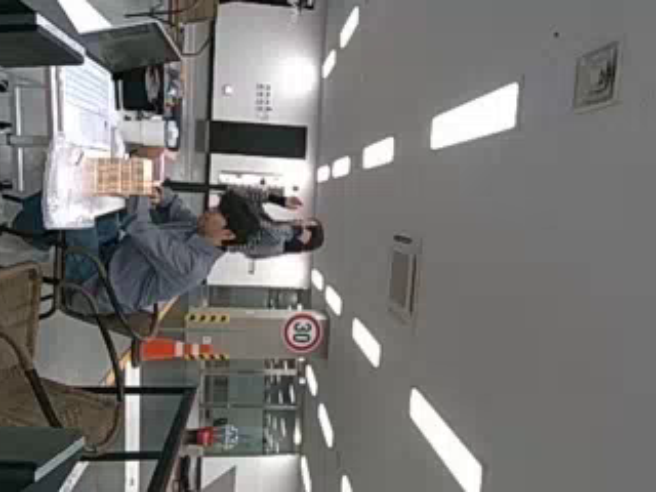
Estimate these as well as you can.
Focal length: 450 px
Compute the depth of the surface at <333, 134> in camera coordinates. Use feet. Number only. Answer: 24.9
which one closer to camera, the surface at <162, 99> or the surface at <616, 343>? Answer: surface at <162, 99>
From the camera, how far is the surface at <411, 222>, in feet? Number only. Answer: 14.2
